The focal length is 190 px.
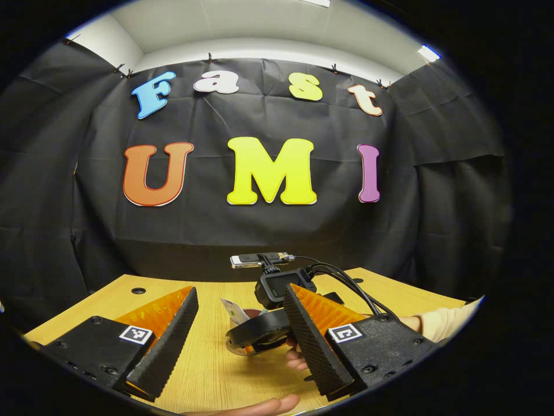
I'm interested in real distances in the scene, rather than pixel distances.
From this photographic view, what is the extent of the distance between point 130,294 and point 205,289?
0.254 meters

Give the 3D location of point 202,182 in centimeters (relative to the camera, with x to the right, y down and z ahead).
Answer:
(-26.3, -10.6, 61.1)

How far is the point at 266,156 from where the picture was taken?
0.677 m

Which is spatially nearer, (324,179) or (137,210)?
(137,210)

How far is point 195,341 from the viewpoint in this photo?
0.258m

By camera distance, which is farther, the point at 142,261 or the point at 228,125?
the point at 228,125

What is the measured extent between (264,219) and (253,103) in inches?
22.47

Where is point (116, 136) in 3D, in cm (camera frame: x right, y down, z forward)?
(-63.2, -35.3, 48.3)

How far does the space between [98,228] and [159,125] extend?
1.774ft

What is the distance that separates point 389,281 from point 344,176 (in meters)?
0.532

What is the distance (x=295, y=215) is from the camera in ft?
2.281

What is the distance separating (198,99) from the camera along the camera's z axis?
0.626 metres

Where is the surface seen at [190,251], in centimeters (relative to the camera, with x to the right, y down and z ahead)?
(-30.1, 17.4, 57.9)

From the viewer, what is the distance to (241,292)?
0.532 m

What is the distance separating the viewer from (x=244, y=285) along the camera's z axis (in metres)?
0.591

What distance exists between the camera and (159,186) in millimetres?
559

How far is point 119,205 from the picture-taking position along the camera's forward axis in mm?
496

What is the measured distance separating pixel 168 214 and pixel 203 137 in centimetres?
36.0

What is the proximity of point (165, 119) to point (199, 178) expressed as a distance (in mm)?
348

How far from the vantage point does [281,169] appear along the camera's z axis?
69.0cm
